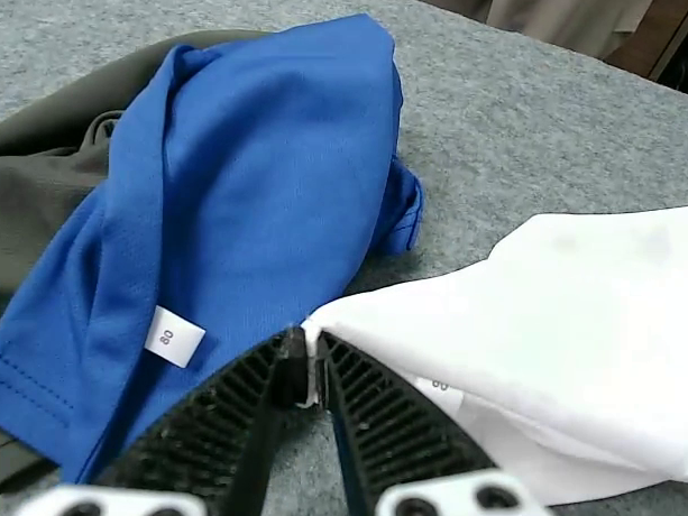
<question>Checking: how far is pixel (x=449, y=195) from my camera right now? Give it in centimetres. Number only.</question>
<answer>26.4</answer>
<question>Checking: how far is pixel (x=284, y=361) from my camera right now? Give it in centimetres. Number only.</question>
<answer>11.8</answer>
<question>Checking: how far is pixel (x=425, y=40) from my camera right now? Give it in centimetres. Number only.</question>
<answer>36.4</answer>
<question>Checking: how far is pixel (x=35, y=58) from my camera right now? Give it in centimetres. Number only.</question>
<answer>34.1</answer>
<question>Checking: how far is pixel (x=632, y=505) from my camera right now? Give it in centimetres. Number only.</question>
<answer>17.7</answer>
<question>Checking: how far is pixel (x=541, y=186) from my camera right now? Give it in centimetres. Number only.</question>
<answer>27.0</answer>
